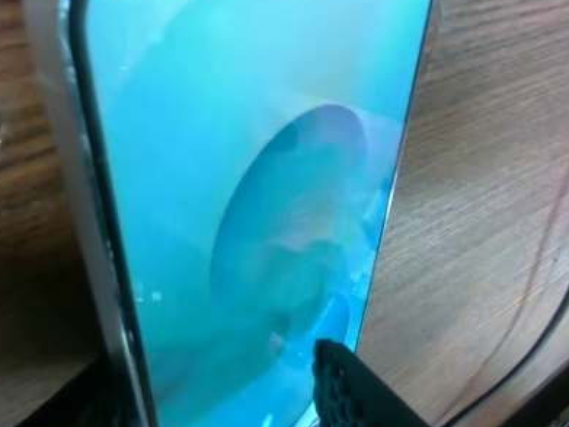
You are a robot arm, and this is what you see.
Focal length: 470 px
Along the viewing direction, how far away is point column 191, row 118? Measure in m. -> Approximately 0.059 m.
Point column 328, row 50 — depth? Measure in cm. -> Looks like 7.0 cm.
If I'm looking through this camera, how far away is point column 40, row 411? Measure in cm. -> Estimated at 6.1 cm.
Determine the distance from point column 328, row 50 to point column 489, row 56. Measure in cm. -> Approximately 7.0 cm.
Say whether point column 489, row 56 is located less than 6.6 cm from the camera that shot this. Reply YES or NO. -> NO
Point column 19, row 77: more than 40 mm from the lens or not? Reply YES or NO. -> YES
